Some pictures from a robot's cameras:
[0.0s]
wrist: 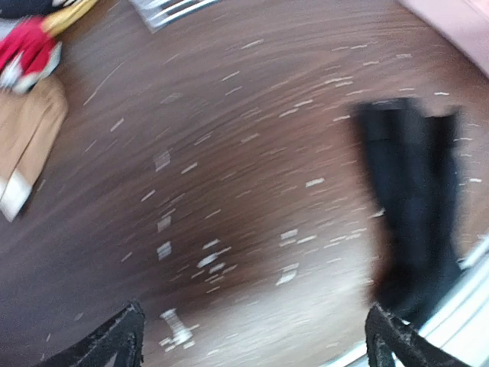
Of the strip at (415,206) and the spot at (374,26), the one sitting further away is the spot at (374,26).
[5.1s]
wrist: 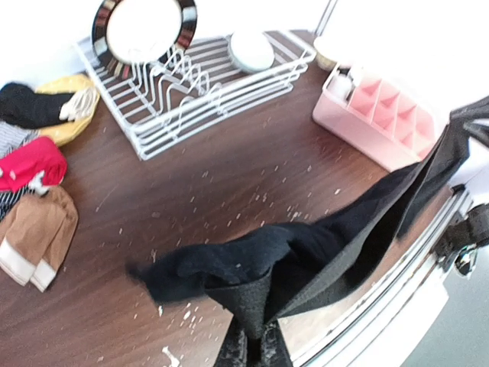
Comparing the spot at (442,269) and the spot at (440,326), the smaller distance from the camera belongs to the spot at (440,326).
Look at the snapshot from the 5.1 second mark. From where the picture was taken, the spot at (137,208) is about 36.8 centimeters away.
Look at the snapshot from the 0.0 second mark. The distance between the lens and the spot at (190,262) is 20.5 centimeters.
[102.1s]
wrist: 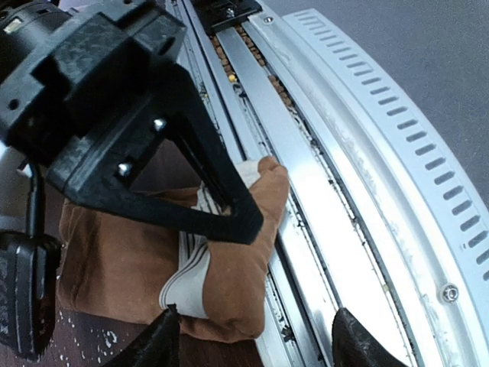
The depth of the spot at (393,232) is 12.5 centimeters.
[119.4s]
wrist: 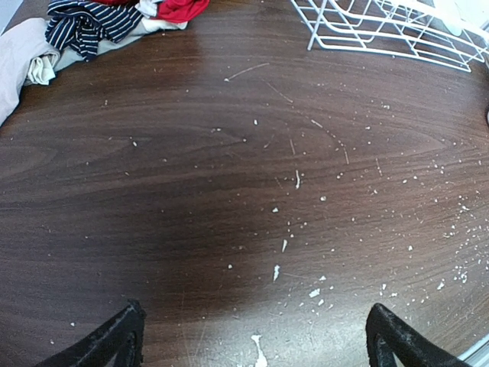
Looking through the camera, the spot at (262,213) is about 20.6 centimeters away.
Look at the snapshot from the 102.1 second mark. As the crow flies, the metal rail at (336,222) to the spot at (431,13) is 27.0 centimeters.
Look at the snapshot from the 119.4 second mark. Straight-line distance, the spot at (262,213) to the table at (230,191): 3.1 centimeters.
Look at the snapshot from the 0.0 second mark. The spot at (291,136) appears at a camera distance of 22.9 centimeters.
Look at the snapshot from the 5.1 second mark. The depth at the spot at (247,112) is 50.5 centimeters.
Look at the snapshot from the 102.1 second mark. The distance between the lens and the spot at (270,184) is 12.7 centimeters.
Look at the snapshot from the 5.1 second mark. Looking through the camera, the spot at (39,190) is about 30.8 centimeters away.
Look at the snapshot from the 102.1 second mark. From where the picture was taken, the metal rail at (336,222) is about 13.9 centimeters away.
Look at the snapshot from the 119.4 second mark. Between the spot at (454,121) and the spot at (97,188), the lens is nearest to the spot at (97,188).
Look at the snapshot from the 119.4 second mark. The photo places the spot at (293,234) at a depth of 20.5 centimeters.
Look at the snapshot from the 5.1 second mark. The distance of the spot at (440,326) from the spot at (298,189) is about 42.5 centimeters.
